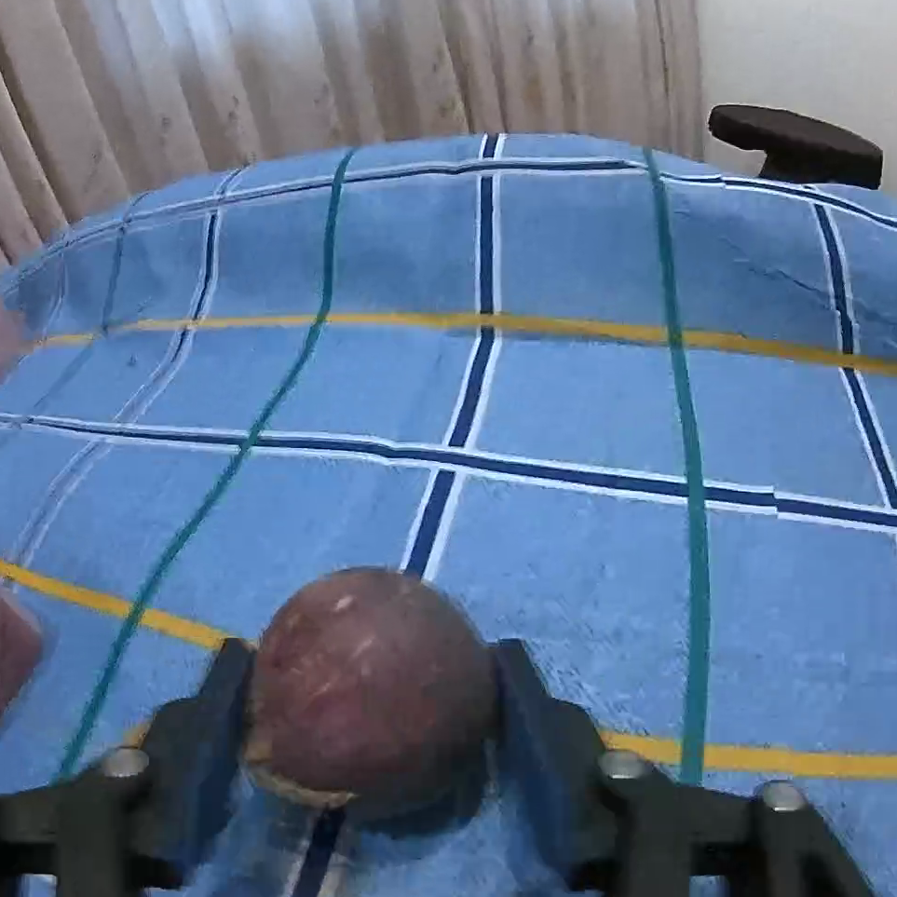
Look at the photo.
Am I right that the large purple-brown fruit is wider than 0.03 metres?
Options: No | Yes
Yes

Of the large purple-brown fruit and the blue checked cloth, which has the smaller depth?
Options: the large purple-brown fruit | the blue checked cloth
the large purple-brown fruit

